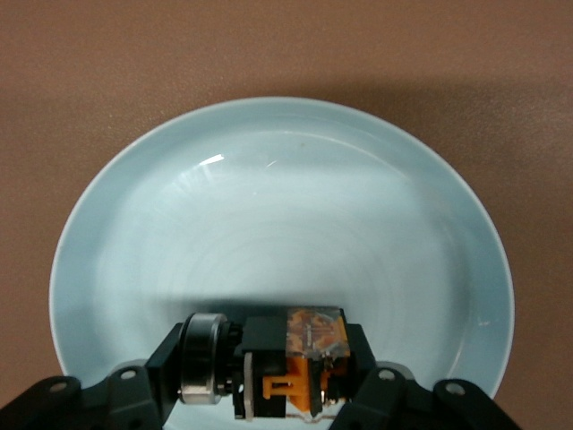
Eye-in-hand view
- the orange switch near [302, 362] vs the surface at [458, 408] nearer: the surface at [458, 408]
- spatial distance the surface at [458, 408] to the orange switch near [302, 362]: 50 millimeters
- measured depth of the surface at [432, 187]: 133 millimeters
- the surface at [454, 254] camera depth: 142 millimeters
